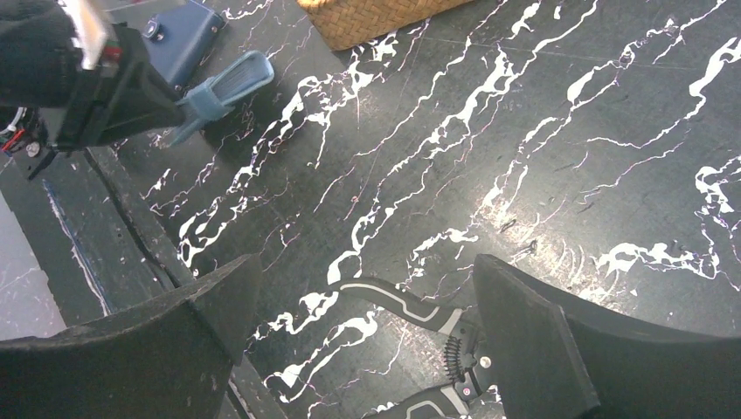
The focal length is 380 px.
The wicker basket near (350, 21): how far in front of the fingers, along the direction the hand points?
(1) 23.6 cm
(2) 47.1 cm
1
